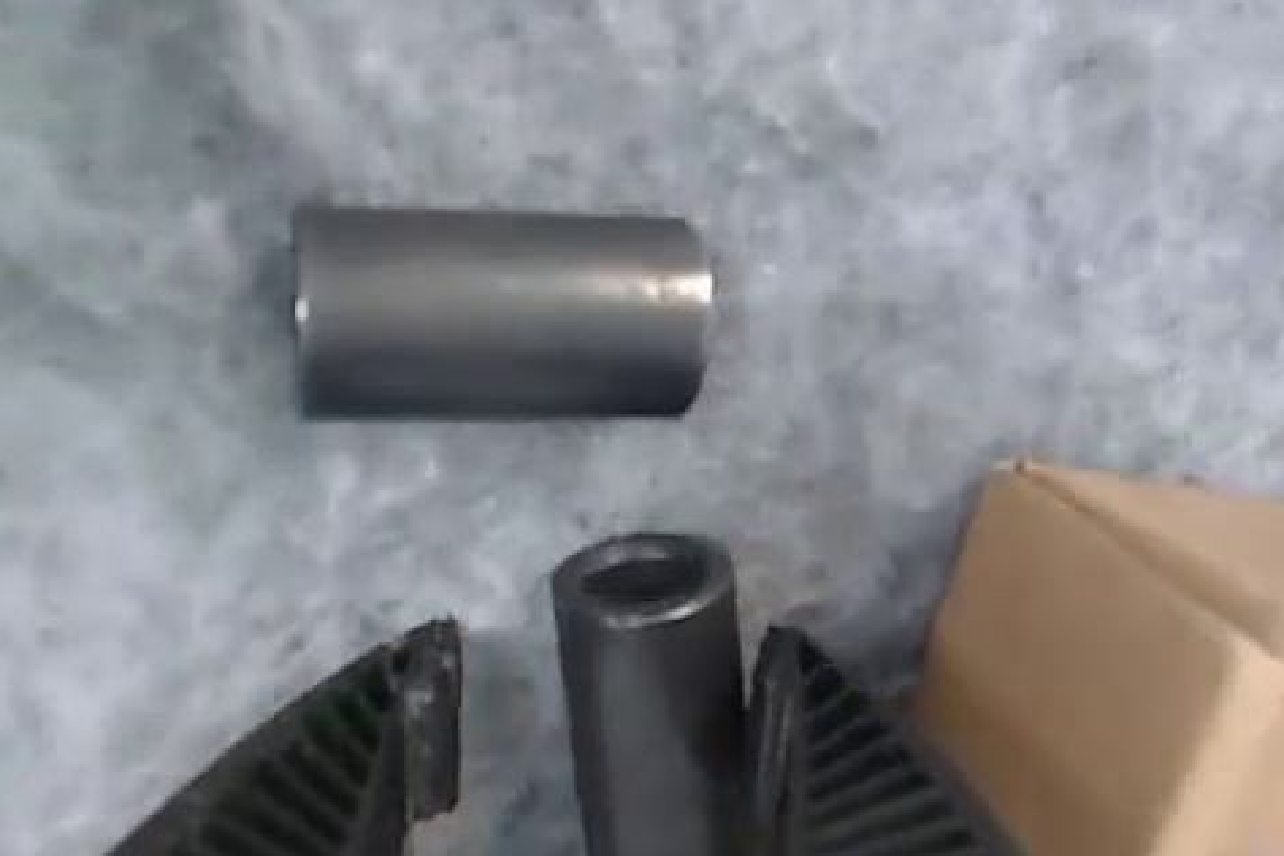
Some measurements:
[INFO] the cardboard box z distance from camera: 11.7cm.
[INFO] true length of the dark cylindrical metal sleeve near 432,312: 4.0cm.
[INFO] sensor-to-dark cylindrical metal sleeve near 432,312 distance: 11.6cm.
